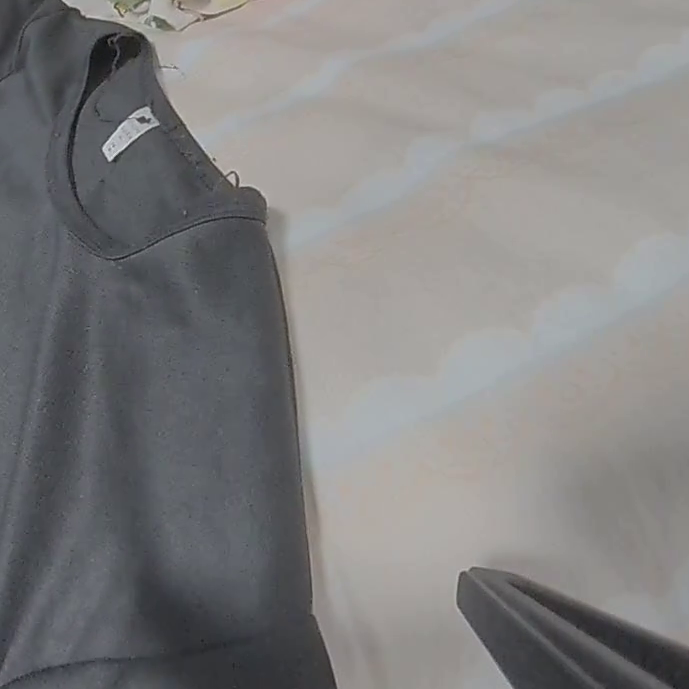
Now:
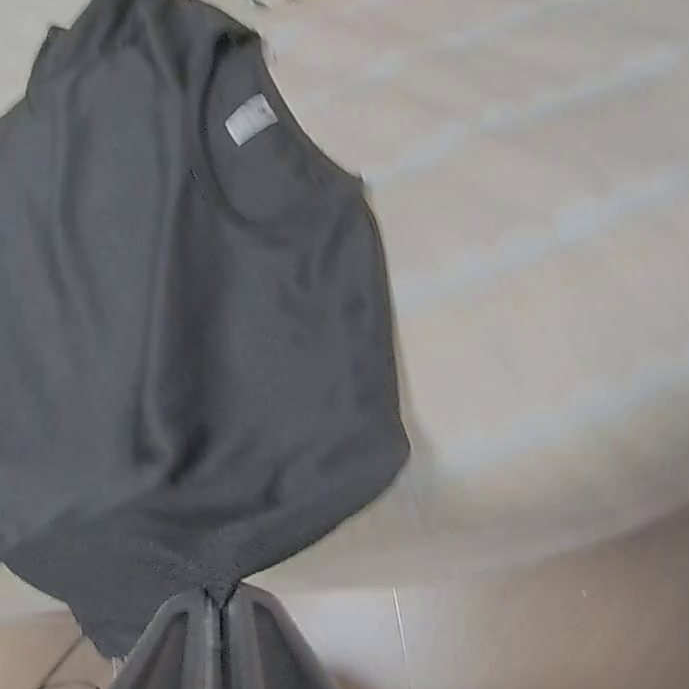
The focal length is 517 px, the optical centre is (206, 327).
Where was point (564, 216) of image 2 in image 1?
[617, 259]
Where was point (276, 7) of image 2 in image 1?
[182, 26]
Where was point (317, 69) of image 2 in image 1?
[233, 88]
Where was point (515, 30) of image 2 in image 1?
[493, 23]
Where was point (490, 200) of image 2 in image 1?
[499, 243]
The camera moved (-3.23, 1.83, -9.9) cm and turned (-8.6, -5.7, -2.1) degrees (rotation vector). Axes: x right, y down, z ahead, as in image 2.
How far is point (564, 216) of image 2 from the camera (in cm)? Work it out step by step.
In image 1: (617, 259)
Lens distortion: too large to triangulate
Estimated depth ≈ 21.1 cm
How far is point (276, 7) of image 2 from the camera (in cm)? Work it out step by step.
In image 1: (182, 26)
Lens distortion: too large to triangulate
Estimated depth ≈ 36.6 cm
